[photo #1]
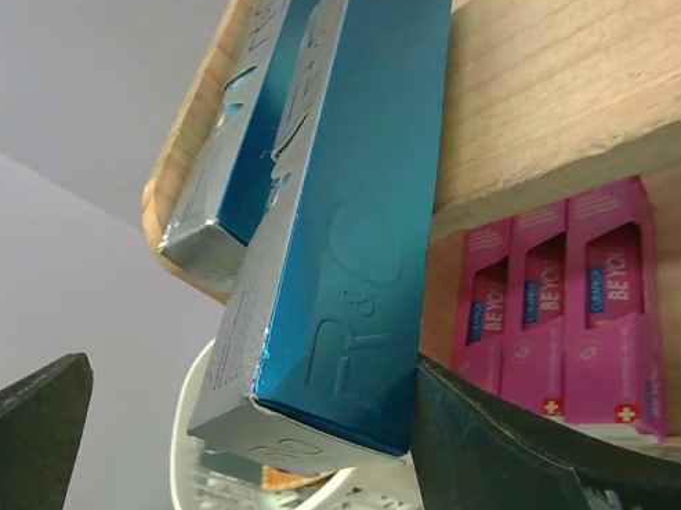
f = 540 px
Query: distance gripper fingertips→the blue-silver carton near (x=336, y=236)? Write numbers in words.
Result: Four centimetres.
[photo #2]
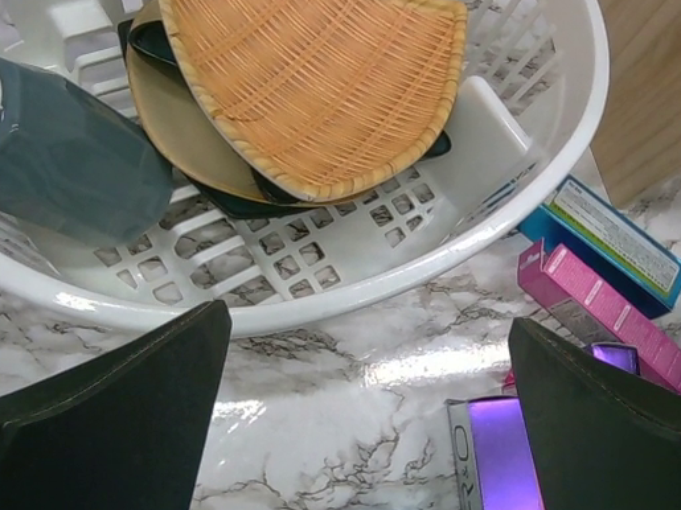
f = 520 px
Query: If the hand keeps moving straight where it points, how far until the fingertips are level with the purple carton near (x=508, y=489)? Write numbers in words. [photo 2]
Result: Two centimetres.
